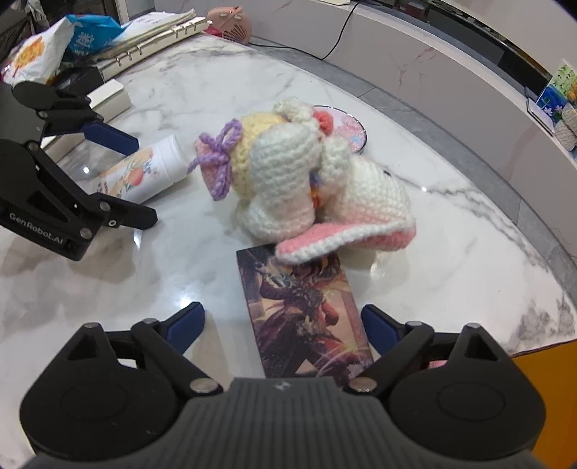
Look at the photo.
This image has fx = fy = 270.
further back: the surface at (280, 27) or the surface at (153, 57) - The surface at (280, 27)
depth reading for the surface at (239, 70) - 284 millimeters
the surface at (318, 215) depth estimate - 143 millimeters
